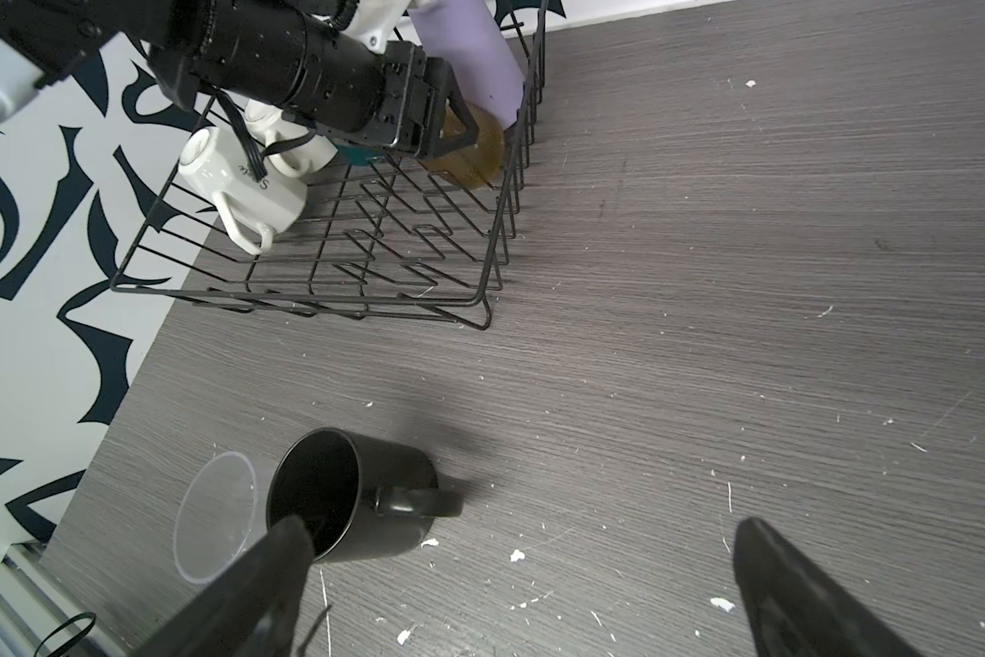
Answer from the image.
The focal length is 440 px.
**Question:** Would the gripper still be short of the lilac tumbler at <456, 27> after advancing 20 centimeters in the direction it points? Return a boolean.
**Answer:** true

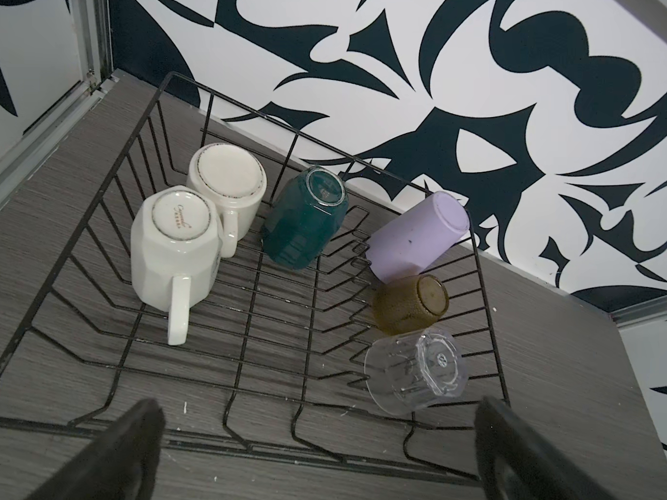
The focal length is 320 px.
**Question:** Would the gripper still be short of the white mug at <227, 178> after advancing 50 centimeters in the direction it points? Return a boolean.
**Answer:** false

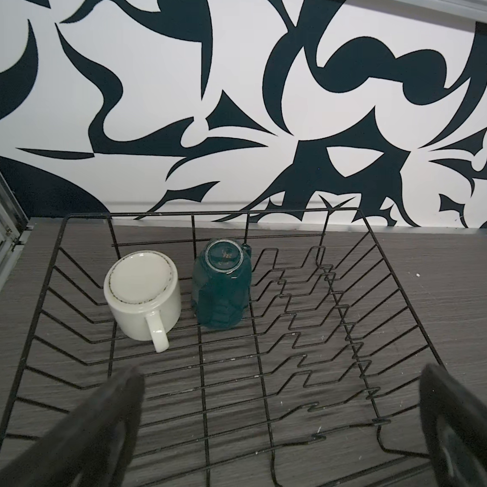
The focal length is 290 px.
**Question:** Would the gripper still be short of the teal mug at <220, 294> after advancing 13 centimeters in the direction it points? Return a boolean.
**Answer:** true

